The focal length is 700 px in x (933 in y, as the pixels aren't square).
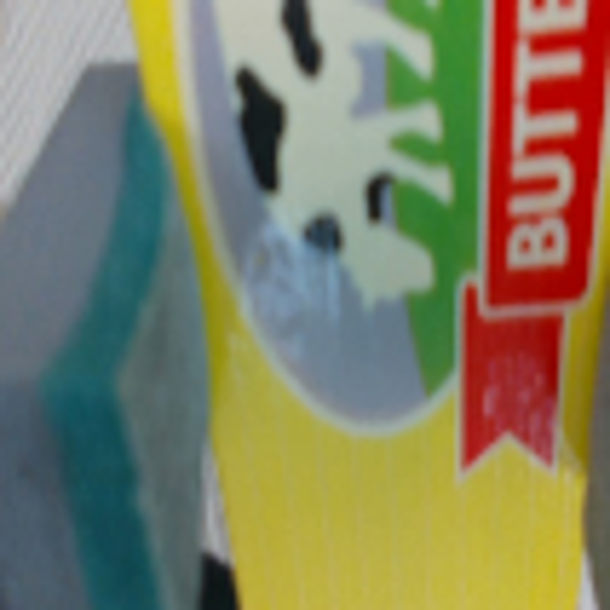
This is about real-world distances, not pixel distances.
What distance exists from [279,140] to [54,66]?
10.2 centimetres

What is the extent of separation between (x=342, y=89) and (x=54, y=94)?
0.350ft

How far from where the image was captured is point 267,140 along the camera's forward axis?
65mm

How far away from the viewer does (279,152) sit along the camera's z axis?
0.215ft

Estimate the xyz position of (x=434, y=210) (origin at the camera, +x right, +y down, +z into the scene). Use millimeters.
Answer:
(12, -7, 67)

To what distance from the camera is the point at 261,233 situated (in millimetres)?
69

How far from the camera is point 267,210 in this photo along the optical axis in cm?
6.8

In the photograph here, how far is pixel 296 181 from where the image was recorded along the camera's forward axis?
6.7 cm

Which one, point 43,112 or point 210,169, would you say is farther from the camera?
point 43,112

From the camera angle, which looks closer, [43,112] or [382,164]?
[382,164]

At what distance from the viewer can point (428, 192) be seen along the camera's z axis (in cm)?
6.6

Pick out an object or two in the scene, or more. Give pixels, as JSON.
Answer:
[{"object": "flat yellow packet", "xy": [394, 279]}]

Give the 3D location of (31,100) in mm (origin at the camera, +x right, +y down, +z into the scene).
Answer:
(-58, -33, 152)

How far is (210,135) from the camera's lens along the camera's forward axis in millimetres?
66

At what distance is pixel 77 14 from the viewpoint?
147 millimetres
